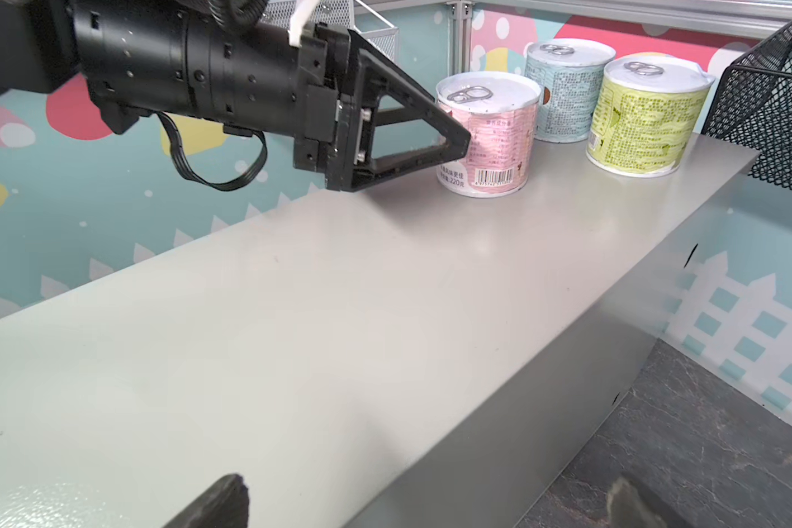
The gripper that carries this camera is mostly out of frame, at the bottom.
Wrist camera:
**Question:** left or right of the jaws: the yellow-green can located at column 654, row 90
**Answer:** Right

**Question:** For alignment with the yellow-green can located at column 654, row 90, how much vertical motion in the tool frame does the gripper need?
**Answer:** 8.4cm up

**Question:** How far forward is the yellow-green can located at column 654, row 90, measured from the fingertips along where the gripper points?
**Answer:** 22.6cm

